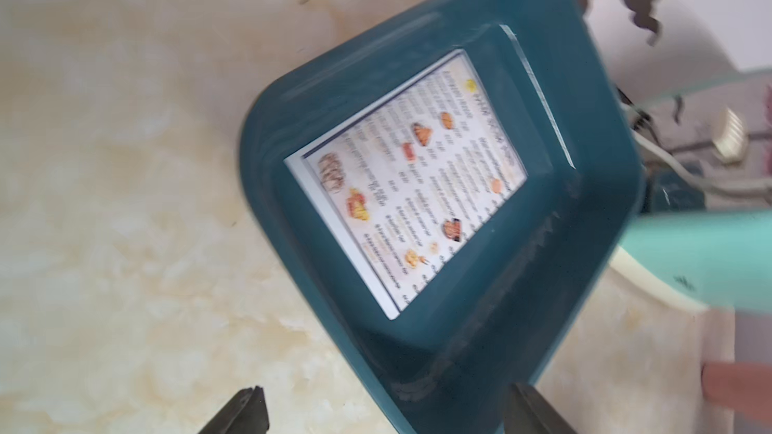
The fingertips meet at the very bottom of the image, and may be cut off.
Q1. Quick one: fingertip distance to the menu at column 415, row 170? I need it in mm. Number only.
A1. 223

Q2. Does the TCP fall short of the dark teal rectangular plastic tray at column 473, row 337 after 100 mm along its heading? (Y/N)
A2. Y

Q3. For the dark teal rectangular plastic tray, what's the left/right correction for the gripper? I need it in mm.
A3. right by 80

